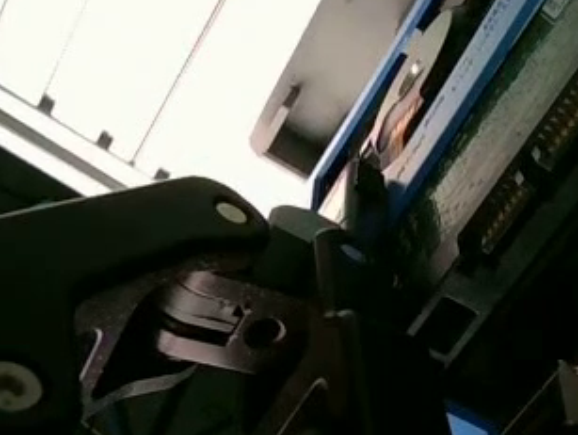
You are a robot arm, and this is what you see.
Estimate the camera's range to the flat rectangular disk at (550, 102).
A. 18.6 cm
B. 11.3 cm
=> B
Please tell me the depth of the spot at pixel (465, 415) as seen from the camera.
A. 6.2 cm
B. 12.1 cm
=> B
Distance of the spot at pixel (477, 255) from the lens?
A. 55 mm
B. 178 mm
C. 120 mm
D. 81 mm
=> C
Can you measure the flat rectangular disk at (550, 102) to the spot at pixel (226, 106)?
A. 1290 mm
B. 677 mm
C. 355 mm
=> C
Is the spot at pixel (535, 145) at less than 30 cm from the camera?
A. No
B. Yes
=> B
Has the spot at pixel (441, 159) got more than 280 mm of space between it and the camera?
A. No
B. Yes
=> A
